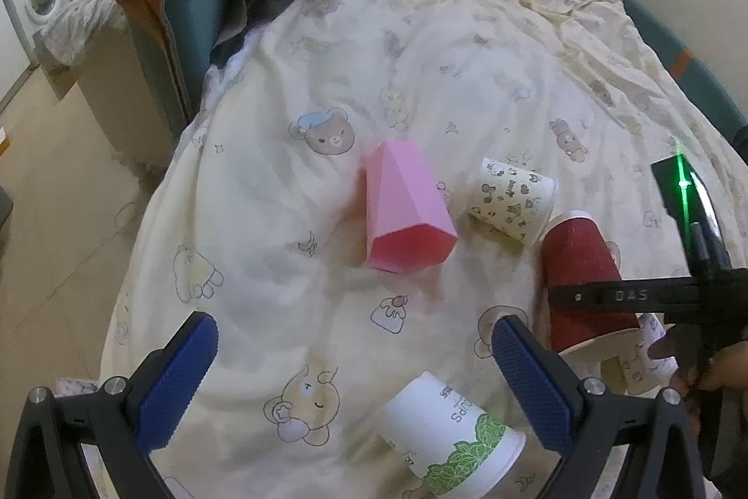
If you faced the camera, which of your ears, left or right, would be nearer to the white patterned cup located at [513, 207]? left
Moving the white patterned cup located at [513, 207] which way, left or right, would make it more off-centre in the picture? right
